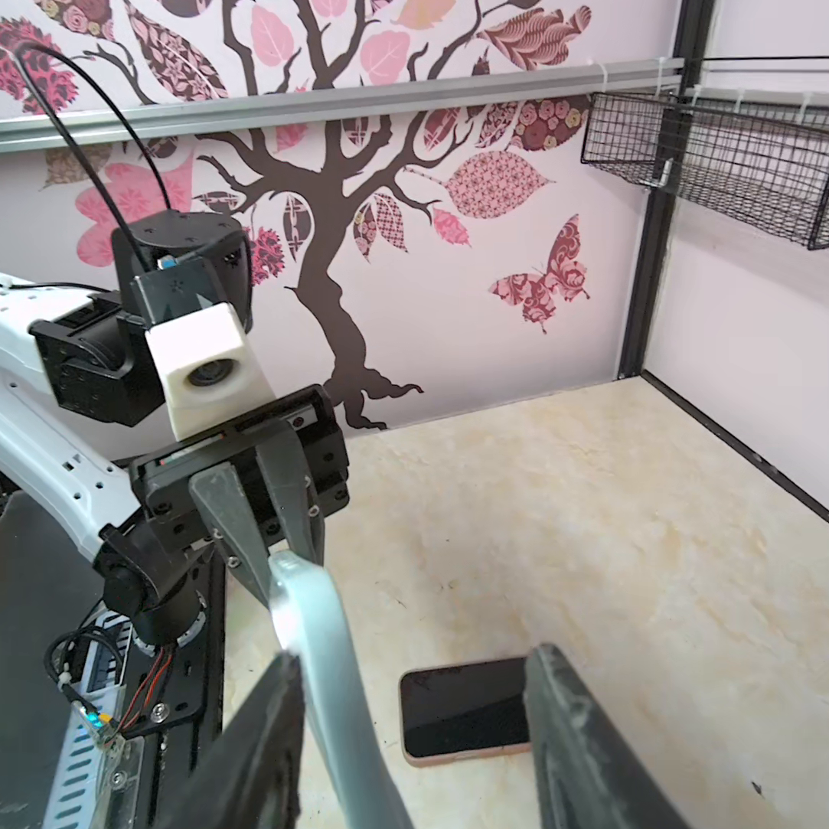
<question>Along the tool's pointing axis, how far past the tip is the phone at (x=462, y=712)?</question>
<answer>21.8 centimeters</answer>
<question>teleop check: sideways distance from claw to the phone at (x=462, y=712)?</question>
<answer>4.7 centimeters to the right</answer>
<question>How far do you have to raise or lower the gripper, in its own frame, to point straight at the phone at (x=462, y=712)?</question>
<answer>35.7 centimeters down</answer>
